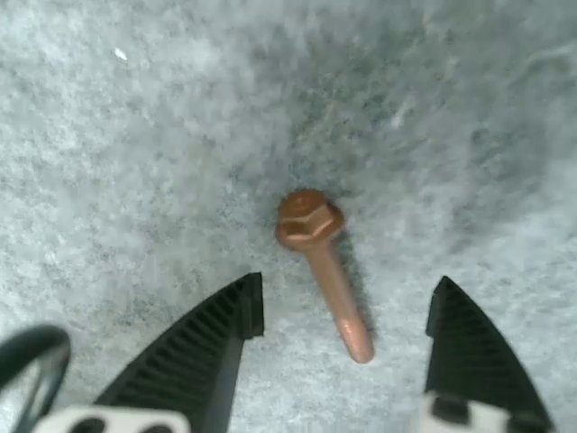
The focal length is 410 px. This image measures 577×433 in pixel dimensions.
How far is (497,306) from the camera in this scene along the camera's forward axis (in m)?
0.14

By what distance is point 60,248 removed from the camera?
149 millimetres

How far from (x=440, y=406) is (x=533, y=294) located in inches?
3.42

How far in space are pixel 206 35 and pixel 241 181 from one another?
0.04m

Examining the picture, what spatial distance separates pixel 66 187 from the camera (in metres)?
0.14

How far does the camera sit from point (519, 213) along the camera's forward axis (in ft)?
0.40

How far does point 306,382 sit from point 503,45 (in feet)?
0.47

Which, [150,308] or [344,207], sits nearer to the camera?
[344,207]

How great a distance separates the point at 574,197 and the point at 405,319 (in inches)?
2.65

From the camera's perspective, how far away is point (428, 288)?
142mm

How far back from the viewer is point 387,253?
13.6cm

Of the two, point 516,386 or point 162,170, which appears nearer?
point 516,386

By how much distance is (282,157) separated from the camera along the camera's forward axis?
0.12 meters

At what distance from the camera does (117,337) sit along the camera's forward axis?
0.565 feet

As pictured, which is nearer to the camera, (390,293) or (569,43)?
(569,43)

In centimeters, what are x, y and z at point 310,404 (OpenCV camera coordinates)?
(1.1, 8.4, 18.4)

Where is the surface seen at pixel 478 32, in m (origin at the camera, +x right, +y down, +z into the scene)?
(0.046, -0.045, 0.099)

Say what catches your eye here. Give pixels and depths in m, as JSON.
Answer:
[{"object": "copper-coloured bolt", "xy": [321, 264], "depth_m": 0.129}]
